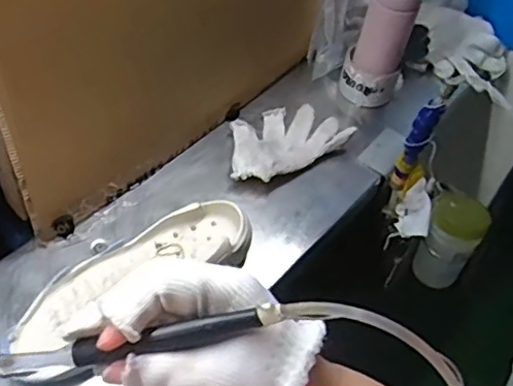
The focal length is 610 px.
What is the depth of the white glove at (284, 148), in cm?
82.2
